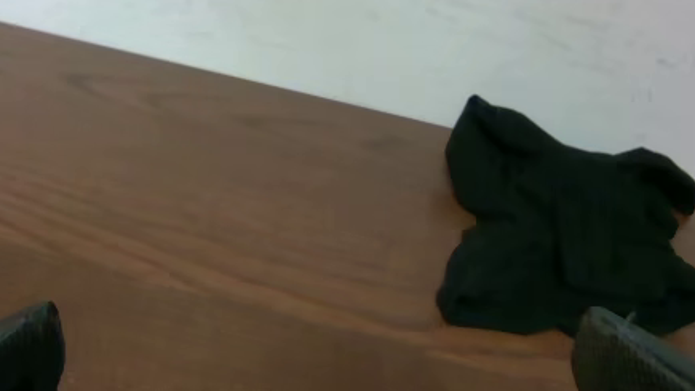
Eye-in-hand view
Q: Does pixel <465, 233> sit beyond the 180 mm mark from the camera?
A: yes
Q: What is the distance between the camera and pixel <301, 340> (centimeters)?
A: around 31.6 cm
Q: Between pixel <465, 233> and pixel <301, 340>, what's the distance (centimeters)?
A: around 17.5 cm
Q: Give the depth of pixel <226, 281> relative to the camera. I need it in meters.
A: around 0.342 m
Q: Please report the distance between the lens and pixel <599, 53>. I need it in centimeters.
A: around 55.7 cm
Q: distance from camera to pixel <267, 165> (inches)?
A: around 18.6 in
